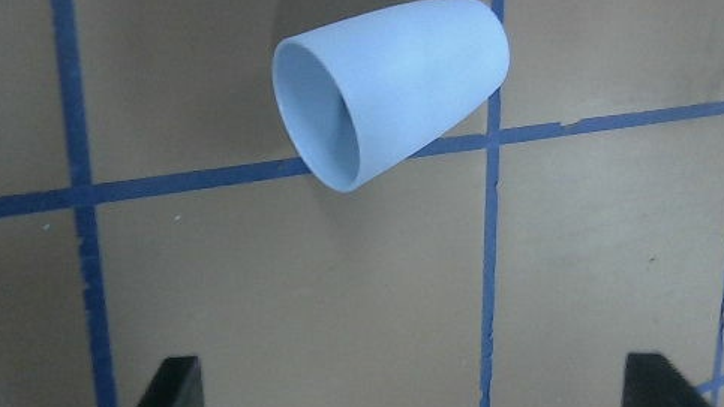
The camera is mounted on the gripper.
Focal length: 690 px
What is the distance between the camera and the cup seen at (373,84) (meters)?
0.296 meters

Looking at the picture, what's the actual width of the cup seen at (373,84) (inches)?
2.6 inches

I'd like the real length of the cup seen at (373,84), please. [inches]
4.7 inches

